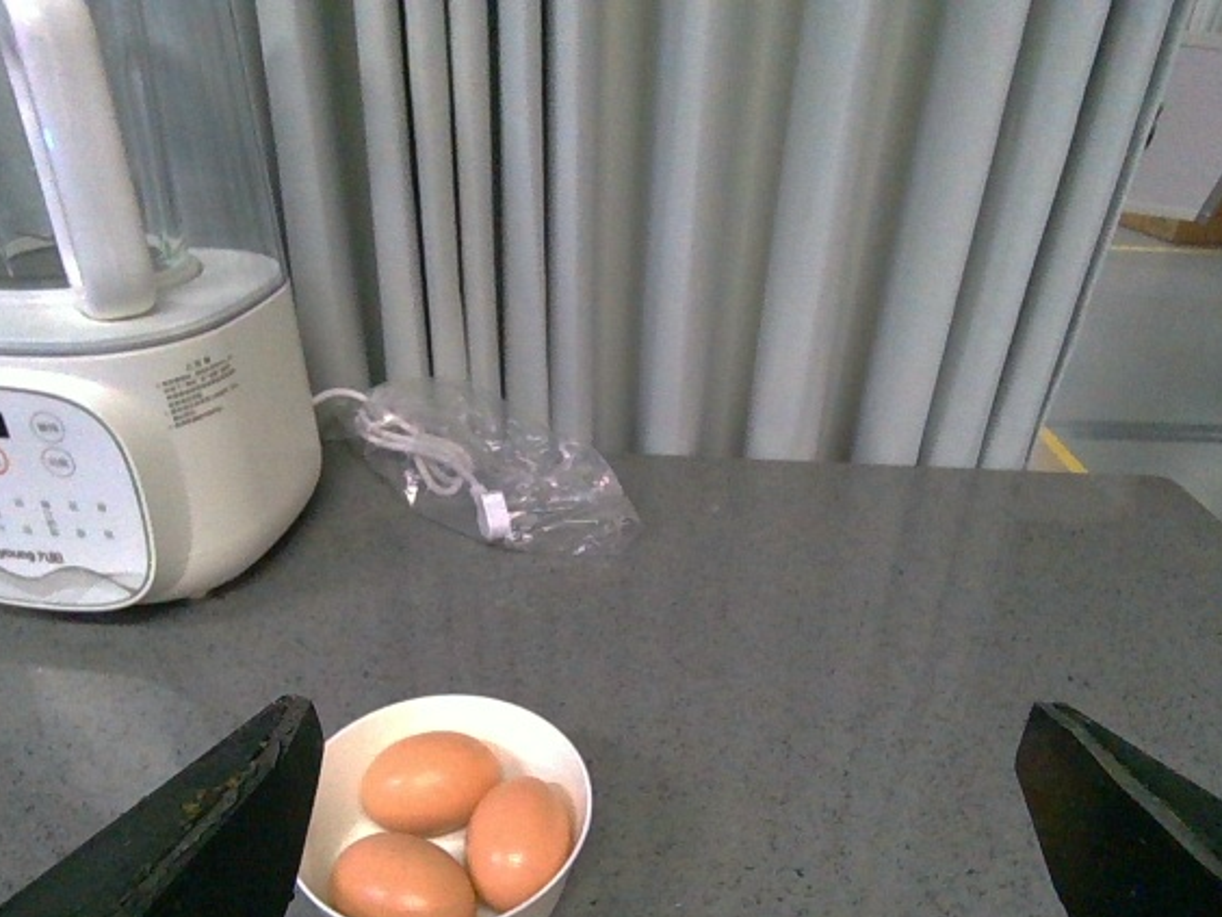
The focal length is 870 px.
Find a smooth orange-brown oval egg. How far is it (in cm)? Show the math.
Pixel: (397, 883)
Endpoints: (331, 871), (472, 895)
Span in pixels = √((472 - 331)² + (895 - 871)²) = 143 px
Actual span ≈ 5.3 cm
Distance = focal length × actual span / span in pixels = 870 × 5.3 / 143 = 32.2 cm
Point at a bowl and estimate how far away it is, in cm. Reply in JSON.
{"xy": [527, 742], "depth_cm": 37.7}
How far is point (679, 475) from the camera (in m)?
0.696
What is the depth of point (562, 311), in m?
0.671
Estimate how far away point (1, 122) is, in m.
0.421
